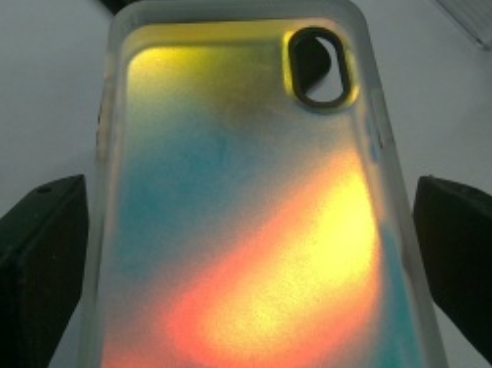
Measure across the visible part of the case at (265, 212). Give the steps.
Physical span ≈ 6.5 cm
Opposite edges: (93, 212), (408, 212)
Span in the image = 408 − 93 = 315 px
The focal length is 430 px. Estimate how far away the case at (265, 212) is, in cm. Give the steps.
Distance from the camera = focal length × physical span ÷ span in the image = 430 × 6.5 ÷ 315 = 8.9 cm
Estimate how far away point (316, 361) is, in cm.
7.7
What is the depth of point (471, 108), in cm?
25.3
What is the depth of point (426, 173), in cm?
21.9
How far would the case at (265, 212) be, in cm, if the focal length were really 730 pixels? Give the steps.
Distance from the camera = focal length × physical span ÷ span in the image = 730 × 6.5 ÷ 315 = 15.1 cm
